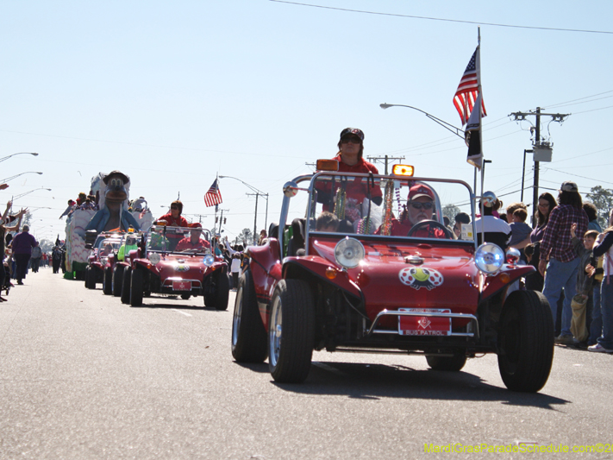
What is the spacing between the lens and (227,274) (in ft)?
54.7

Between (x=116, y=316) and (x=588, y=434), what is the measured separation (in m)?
9.17

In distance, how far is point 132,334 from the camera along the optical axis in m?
9.54

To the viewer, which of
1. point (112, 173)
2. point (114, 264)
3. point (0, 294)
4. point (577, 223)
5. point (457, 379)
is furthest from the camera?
point (112, 173)

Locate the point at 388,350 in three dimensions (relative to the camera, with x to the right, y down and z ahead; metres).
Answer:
(0.60, 0.89, 6.12)

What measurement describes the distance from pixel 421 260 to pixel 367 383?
1016 millimetres

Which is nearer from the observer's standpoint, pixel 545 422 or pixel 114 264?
pixel 545 422

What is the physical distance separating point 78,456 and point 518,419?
99.8 inches

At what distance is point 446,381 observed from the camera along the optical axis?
670 cm

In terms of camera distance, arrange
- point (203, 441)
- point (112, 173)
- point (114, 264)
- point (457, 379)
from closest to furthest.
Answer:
point (203, 441), point (457, 379), point (114, 264), point (112, 173)

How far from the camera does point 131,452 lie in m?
3.76

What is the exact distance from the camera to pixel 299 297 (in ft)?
19.1

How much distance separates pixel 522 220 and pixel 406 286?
677 centimetres

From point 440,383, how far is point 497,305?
31.2 inches

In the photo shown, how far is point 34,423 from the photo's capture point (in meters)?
4.31

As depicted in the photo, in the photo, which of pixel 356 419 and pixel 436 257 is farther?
pixel 436 257

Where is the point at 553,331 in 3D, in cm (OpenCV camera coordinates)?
(175, 72, 595)

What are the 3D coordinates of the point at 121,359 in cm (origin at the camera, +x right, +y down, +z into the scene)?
(-158, 111, 710)

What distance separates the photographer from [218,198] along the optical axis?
3640cm

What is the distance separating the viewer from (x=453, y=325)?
233 inches

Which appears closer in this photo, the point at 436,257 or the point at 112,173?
the point at 436,257

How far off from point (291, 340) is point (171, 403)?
3.45 ft

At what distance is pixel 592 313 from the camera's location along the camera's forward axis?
10662 millimetres
